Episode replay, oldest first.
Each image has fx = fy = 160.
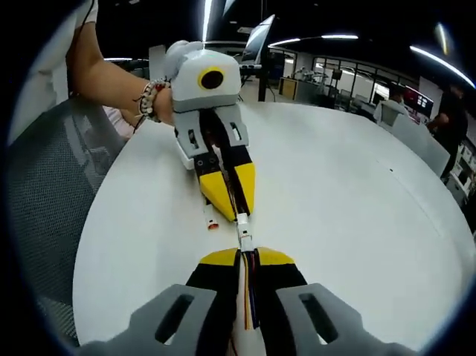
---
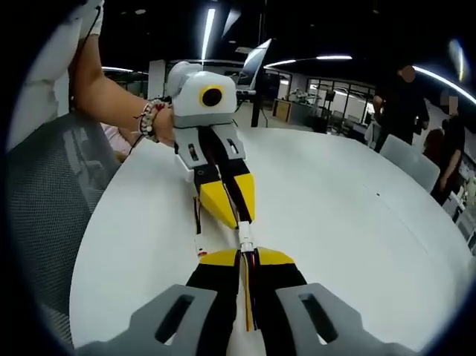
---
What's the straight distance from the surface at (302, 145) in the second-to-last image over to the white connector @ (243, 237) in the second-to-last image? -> 23.5 centimeters
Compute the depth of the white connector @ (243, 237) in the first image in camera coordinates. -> 13.2 centimeters
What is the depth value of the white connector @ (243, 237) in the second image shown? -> 13.2 centimeters
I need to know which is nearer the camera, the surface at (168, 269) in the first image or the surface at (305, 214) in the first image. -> The surface at (168, 269) in the first image
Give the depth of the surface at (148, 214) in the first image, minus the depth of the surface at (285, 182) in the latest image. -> -14.0 centimeters
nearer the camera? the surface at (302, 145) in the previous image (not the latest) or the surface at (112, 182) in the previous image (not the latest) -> The surface at (112, 182) in the previous image (not the latest)
